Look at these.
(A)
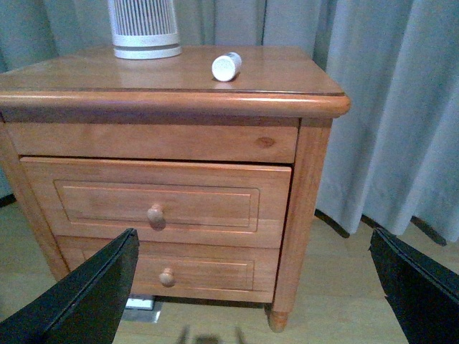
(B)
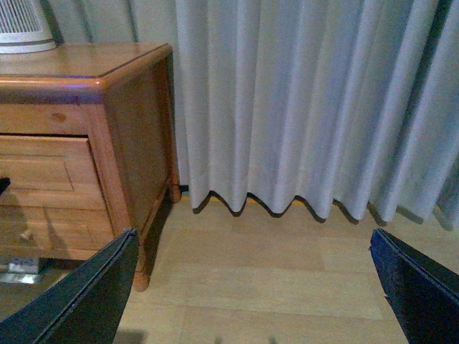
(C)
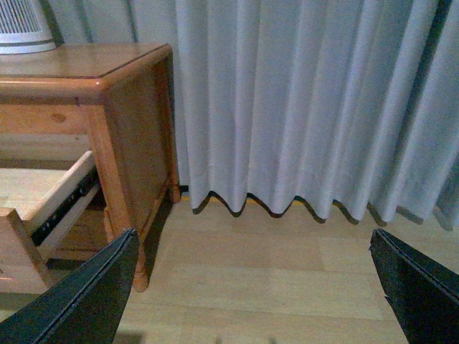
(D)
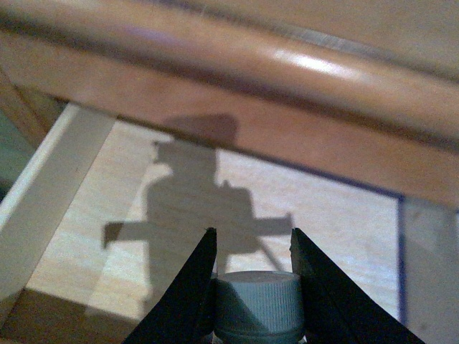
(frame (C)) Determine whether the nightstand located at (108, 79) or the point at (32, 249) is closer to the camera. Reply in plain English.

The point at (32, 249) sits closer.

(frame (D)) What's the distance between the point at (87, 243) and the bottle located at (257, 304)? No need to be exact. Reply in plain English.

Estimated: 0.25 meters.

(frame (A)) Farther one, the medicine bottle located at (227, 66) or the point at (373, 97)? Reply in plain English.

The point at (373, 97) is further.

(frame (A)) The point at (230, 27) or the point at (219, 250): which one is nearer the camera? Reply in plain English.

The closer one is the point at (219, 250).

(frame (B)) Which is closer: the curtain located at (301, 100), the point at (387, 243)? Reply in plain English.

That's the point at (387, 243).

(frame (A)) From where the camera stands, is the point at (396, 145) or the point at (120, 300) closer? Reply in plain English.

The point at (120, 300) is the nearer one.

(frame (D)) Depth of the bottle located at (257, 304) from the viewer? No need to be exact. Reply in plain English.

It's 0.07 meters away.

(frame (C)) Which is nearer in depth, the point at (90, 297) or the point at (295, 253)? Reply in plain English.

The closer one is the point at (90, 297).

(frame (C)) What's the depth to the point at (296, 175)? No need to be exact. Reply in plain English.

Around 0.88 meters.

